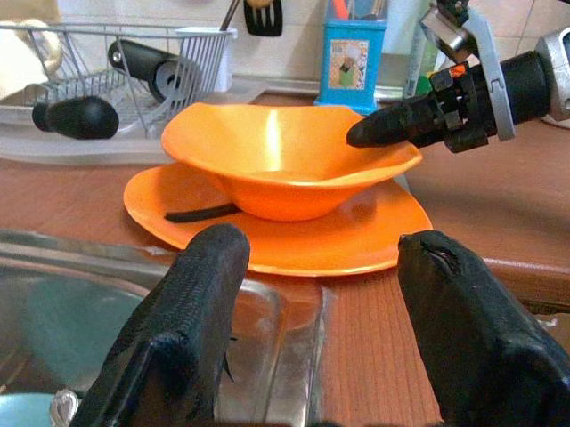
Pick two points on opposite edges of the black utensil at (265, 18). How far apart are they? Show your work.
True span ≈ 7.3 cm
Opposite edges: (245, 18), (281, 18)
Apparent span = 281 - 245 = 36 px
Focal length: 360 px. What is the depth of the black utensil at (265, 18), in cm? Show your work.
Depth = focal length · true span / apparent span = 360 · 7.3 / 36 = 73.0 cm
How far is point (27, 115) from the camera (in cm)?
38.2
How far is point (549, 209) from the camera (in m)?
0.334
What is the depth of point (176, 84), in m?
0.507
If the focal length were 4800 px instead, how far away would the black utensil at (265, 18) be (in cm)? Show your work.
Depth = focal length · true span / apparent span = 4800 · 7.3 / 36 = 973.3 cm
